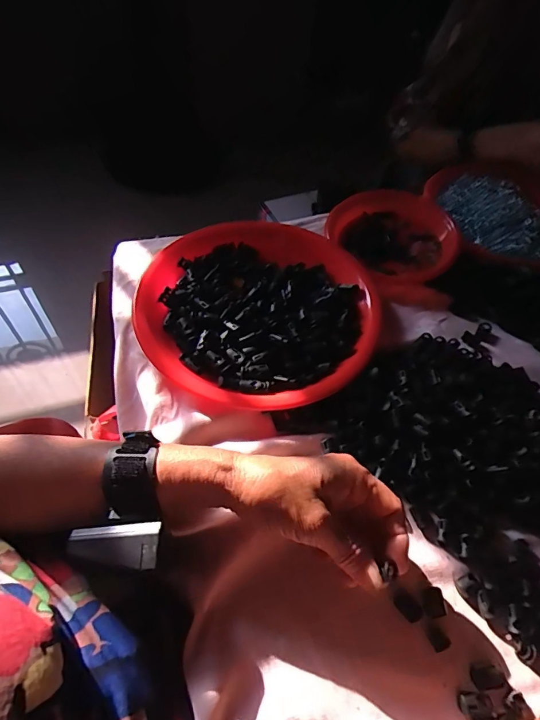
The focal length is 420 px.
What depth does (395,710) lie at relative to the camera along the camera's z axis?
0.282m

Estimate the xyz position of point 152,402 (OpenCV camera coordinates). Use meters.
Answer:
(-0.111, 0.040, 0.400)

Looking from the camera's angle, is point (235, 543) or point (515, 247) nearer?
point (235, 543)

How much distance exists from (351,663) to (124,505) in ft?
0.633

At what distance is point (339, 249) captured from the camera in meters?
0.522

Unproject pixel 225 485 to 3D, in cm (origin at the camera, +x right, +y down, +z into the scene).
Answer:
(-3.0, 8.4, 28.6)

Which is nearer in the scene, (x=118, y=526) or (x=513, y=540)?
(x=118, y=526)

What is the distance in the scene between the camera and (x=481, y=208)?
56.4cm

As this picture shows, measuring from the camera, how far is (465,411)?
14.81 inches

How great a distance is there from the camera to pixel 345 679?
0.290 meters

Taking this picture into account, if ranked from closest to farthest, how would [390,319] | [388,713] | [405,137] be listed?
[388,713] → [390,319] → [405,137]

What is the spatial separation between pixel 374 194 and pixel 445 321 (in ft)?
0.677

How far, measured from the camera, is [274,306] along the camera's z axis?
1.515ft

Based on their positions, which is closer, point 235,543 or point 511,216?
point 235,543

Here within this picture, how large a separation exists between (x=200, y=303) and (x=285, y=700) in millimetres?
336

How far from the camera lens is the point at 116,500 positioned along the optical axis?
298mm

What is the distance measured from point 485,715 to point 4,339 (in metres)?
2.382

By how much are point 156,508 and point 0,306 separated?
7.045ft

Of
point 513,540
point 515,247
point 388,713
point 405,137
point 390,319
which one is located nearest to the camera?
point 388,713

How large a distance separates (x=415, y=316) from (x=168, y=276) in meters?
0.282

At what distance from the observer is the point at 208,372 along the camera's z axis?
1.329 feet

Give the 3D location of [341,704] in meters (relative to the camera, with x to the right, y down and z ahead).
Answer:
(0.048, 0.228, 0.281)

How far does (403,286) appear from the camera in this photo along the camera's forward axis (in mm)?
498
